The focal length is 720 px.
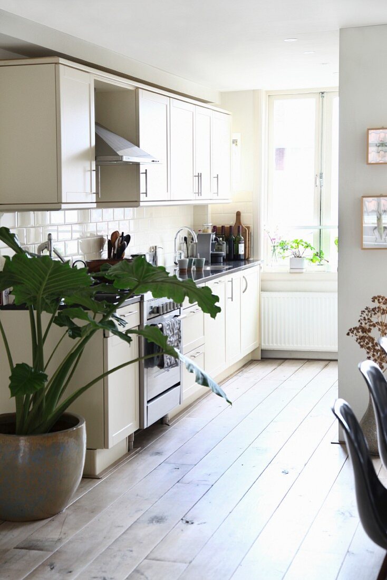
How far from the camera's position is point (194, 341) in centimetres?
554

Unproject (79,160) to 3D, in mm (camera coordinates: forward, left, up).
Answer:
(4434, 698, 796)

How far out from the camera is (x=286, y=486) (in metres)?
3.99

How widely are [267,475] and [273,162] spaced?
4080mm

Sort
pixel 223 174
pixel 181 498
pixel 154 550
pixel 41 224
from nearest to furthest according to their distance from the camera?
pixel 154 550 → pixel 181 498 → pixel 41 224 → pixel 223 174

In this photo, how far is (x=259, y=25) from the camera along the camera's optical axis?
4.38 meters

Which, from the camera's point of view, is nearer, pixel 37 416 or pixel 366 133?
pixel 37 416

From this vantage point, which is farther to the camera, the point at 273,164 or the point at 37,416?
the point at 273,164

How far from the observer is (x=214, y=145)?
670 centimetres

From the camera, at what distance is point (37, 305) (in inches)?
139

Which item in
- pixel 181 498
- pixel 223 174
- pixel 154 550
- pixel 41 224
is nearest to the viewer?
pixel 154 550

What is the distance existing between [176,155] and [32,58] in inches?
75.5

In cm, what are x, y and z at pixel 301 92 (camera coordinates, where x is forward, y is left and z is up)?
(726, -109, 199)

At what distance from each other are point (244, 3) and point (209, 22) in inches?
18.3

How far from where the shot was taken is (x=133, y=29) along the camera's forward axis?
4430mm

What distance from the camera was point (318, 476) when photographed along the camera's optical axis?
413cm

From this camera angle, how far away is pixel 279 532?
11.1 feet

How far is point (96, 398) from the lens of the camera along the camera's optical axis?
4.15 m

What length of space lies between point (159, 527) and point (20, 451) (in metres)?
0.76

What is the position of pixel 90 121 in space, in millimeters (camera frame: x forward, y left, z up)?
(4562, 649, 1066)

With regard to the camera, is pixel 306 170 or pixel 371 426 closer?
pixel 371 426

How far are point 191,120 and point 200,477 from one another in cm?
321

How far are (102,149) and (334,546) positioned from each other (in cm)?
285
